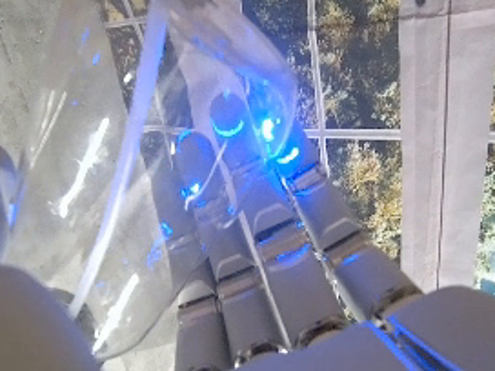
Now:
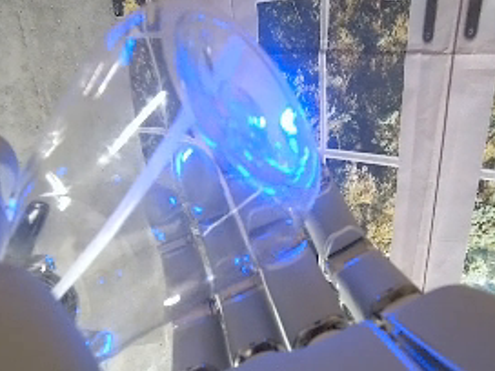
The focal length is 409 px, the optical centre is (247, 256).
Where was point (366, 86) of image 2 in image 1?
[360, 59]
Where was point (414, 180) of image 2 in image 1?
[419, 152]
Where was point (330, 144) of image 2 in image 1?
[329, 124]
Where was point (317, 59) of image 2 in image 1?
[306, 37]
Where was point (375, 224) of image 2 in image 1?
[383, 201]
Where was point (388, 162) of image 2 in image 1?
[391, 136]
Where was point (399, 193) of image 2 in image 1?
[405, 167]
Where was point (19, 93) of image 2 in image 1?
[9, 111]
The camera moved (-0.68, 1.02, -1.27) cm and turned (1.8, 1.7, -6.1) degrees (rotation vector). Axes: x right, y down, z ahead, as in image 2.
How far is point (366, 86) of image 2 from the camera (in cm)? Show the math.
Same point in image 1: (360, 59)
Lens distortion: small, but non-square pixels can throw off triangulation
Depth by eye ≈ 52.7 cm
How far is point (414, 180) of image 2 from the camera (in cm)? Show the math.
Same point in image 1: (419, 152)
Lens distortion: small, but non-square pixels can throw off triangulation
Depth by eye ≈ 53.0 cm
